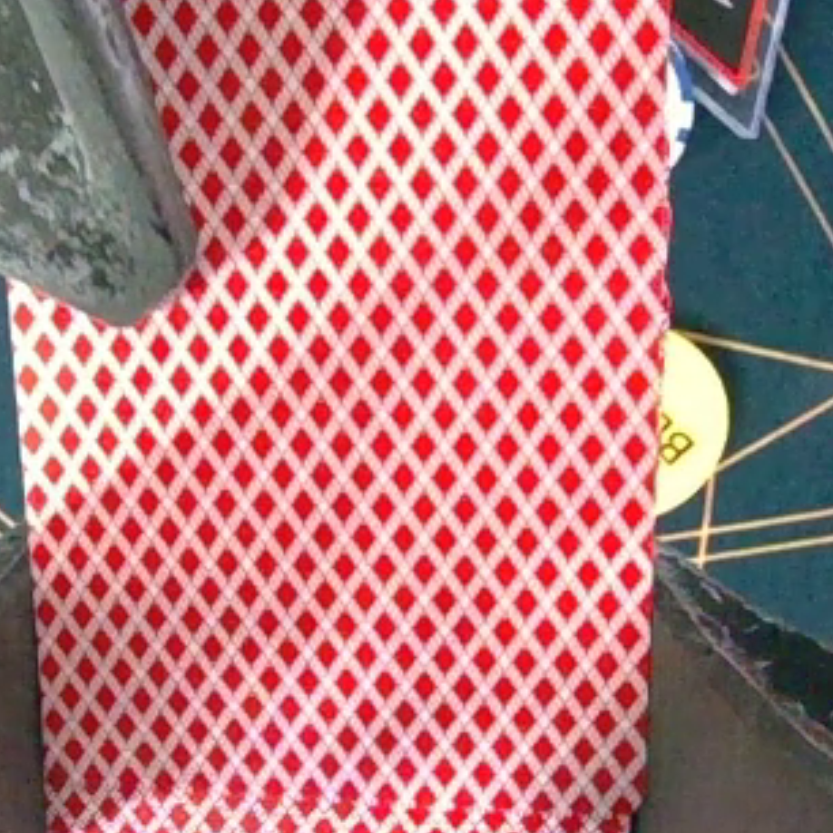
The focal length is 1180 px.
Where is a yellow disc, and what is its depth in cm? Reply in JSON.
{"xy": [690, 428], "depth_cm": 28.8}
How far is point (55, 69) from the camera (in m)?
0.083
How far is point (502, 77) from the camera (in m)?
0.103
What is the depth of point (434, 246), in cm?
10.7
